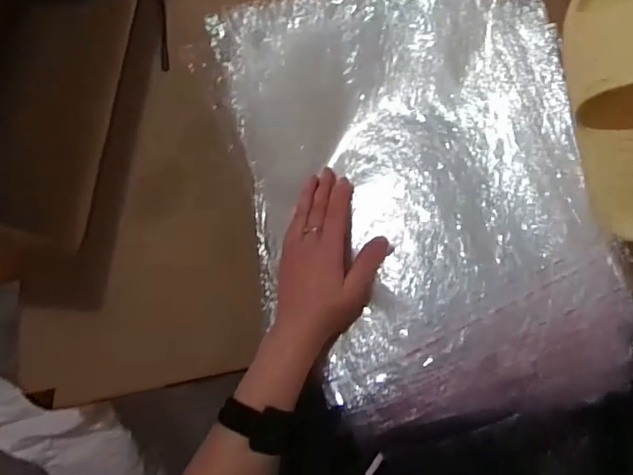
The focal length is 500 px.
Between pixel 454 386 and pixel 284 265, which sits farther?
pixel 284 265

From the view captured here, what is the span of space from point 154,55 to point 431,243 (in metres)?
0.413

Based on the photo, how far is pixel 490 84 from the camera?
0.512 m

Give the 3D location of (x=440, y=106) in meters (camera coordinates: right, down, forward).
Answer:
(0.139, -0.146, 0.529)

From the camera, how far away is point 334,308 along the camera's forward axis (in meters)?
0.496

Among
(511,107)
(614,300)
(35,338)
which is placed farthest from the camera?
(35,338)

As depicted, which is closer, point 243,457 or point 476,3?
point 243,457

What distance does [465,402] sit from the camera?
474 mm

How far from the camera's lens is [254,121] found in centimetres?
54.7

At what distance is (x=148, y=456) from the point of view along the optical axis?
683mm

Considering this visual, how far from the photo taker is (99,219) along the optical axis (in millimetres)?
593

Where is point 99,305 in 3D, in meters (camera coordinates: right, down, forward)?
(-0.216, 0.066, 0.582)

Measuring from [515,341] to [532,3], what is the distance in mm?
383

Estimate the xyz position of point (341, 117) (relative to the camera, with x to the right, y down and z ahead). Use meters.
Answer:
(0.030, -0.135, 0.550)

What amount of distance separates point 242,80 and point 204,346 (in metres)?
0.285

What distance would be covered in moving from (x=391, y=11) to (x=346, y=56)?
75mm

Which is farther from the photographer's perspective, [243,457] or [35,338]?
[35,338]

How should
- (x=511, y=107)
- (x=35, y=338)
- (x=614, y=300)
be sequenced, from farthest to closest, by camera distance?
1. (x=35, y=338)
2. (x=511, y=107)
3. (x=614, y=300)

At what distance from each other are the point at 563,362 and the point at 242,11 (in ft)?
1.708

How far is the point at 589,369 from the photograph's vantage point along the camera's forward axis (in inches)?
18.05

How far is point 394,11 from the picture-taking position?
537 mm

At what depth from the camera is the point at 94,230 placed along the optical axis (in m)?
0.590

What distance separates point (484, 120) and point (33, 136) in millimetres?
535
